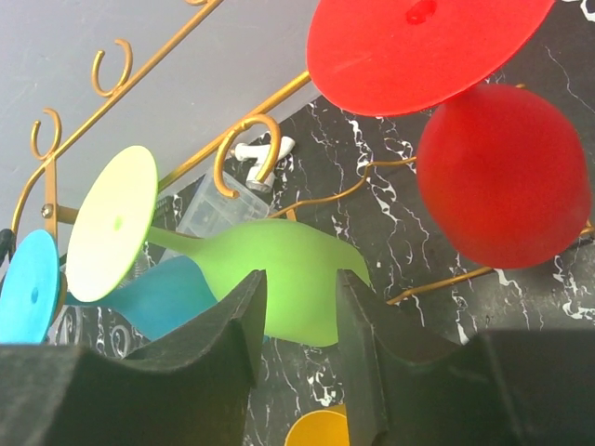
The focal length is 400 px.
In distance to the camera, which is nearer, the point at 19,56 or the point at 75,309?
the point at 19,56

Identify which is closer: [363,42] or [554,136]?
[363,42]

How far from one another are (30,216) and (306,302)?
63.8 cm

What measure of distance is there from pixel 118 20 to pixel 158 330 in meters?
0.327

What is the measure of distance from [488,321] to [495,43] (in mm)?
359

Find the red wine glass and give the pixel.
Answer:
[502, 177]

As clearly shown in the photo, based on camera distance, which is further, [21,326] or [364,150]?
[364,150]

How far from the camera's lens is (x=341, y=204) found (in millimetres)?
519

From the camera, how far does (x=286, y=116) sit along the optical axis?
60.1cm

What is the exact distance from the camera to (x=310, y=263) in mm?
241

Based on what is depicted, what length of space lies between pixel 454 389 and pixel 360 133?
50.0 centimetres

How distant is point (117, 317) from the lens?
2.447 feet

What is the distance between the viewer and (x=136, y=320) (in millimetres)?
269

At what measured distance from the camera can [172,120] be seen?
21.95 inches

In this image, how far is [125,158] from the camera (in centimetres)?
19.4

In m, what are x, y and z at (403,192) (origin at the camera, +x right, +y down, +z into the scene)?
(0.125, -0.036, 0.475)

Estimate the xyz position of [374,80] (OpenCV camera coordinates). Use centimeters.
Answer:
(2.2, -4.2, 11.7)

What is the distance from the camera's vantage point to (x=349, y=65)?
4.87 inches
